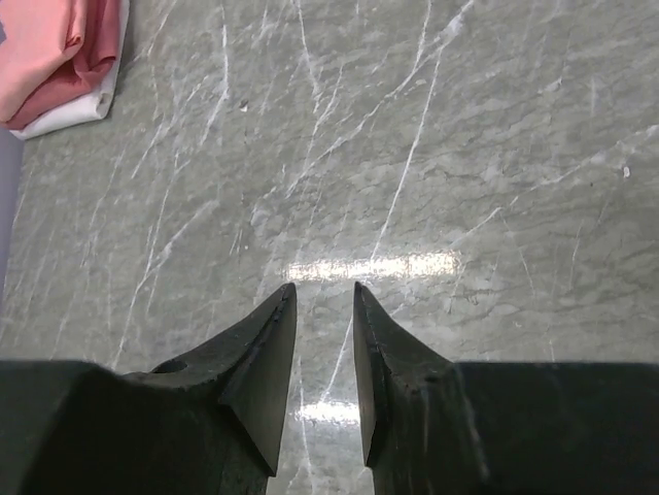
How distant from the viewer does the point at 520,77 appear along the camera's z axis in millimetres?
313

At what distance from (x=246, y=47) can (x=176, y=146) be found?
14.6 centimetres

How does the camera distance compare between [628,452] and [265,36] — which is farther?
[265,36]

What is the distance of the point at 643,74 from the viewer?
275 mm

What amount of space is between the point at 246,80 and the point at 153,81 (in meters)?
0.172

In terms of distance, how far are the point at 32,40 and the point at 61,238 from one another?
0.278 meters

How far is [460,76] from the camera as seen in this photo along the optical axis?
33.7 cm

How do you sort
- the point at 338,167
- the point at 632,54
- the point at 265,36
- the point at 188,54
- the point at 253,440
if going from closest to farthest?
the point at 253,440 → the point at 632,54 → the point at 338,167 → the point at 265,36 → the point at 188,54

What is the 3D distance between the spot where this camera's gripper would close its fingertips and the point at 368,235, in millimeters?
210

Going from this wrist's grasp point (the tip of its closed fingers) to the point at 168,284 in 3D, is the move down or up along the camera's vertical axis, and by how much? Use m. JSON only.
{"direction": "down", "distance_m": 0.026}

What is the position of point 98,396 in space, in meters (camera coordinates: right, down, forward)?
(-0.021, 0.013, 0.035)

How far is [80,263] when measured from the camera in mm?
558

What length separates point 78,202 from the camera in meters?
0.584

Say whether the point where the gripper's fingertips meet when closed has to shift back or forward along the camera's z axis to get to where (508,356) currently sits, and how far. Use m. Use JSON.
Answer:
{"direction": "forward", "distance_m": 0.138}

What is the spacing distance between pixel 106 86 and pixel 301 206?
0.385m

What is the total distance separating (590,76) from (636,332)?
18.1 centimetres

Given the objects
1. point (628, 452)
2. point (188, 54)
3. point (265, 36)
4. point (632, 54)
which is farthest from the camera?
point (188, 54)

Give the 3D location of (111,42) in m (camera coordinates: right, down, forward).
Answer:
(-0.313, -0.281, 0.554)

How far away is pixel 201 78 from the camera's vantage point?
496mm

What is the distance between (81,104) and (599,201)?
2.109ft

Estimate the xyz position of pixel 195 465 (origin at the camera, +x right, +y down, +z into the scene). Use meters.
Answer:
(-0.020, 0.031, 0.057)

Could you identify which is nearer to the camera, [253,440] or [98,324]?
[253,440]

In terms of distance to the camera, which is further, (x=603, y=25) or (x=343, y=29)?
(x=343, y=29)

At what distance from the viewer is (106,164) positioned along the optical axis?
1.854ft

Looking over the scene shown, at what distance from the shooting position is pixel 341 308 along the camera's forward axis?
1.168 ft

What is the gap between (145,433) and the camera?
0.143 feet

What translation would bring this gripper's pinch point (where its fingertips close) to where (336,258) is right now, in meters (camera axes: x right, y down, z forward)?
(0.004, -0.007, 0.217)
